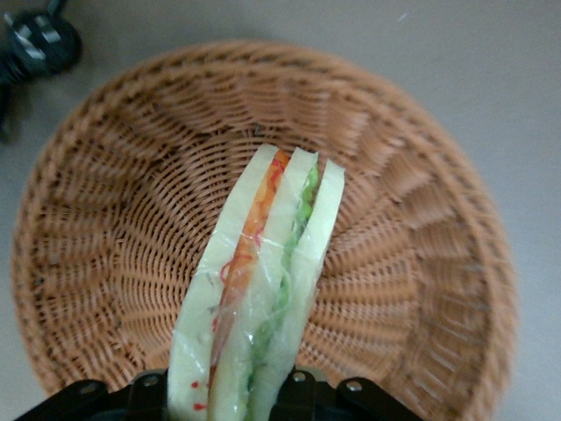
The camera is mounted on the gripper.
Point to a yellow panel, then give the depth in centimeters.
I can't answer that: there isn't a yellow panel in the photo.
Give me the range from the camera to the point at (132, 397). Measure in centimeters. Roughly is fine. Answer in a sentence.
Its depth is about 10 centimetres.
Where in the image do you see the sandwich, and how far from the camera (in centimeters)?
(263, 289), 14 centimetres
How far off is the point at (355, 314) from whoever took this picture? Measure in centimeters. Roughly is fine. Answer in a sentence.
It's about 23 centimetres away.
